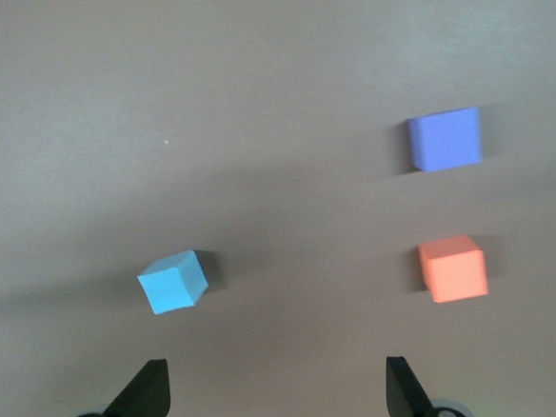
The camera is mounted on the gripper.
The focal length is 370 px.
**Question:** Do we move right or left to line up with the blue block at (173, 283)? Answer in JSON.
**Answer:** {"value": "left"}

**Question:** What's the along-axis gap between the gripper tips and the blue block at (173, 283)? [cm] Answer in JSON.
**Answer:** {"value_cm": 31.8}

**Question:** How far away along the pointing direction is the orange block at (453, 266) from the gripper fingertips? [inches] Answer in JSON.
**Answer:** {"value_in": 11.0}

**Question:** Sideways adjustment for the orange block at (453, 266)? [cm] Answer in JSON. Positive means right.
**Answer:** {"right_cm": 19.7}

